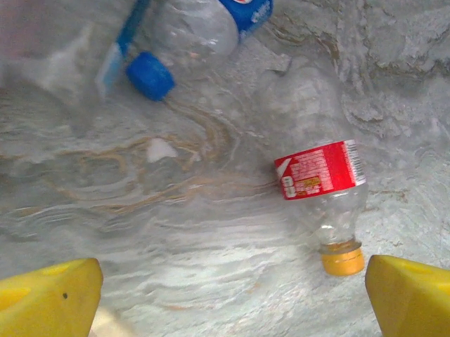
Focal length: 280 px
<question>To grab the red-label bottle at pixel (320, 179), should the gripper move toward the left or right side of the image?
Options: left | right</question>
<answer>right</answer>
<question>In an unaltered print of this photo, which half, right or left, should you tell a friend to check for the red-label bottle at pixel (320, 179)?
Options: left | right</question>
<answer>right</answer>
